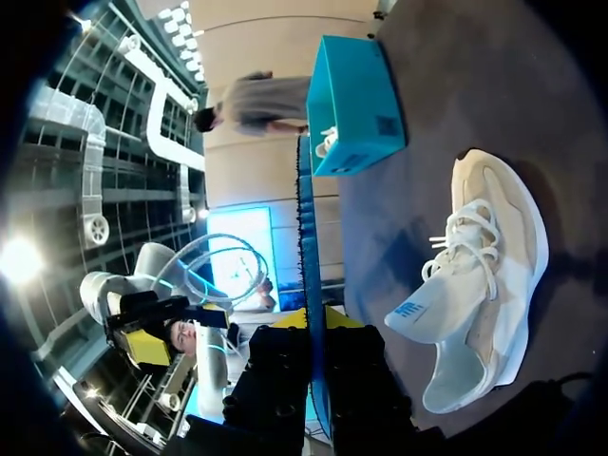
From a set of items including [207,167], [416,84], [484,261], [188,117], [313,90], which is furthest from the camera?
[188,117]

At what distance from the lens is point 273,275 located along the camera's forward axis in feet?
6.410

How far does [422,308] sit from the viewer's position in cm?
12.0

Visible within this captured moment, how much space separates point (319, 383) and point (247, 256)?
1.868 meters

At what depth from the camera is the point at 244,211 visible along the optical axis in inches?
71.42

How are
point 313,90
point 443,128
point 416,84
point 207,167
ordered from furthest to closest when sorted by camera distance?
point 207,167, point 313,90, point 416,84, point 443,128

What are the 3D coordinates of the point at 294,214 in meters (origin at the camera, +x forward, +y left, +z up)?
(1.994, 0.226, 0.195)

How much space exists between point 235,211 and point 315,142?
4.555 feet

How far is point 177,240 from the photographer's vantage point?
512.3 centimetres

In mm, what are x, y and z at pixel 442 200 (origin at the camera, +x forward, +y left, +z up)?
(269, -196, 52)

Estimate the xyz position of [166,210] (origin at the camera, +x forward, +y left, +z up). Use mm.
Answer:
(4553, 4351, 670)

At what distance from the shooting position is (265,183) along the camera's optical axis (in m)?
1.904

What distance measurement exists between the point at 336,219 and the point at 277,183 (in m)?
0.707

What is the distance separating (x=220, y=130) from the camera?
5.681 ft

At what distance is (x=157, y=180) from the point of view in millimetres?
3915

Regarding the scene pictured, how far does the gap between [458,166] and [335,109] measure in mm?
239

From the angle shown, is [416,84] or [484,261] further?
[416,84]

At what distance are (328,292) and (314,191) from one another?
105.4 centimetres

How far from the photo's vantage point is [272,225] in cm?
194.8

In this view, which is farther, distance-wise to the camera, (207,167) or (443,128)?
(207,167)

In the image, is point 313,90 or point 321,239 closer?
point 313,90

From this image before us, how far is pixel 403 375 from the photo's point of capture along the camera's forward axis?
1.278ft

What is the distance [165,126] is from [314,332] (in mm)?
6161
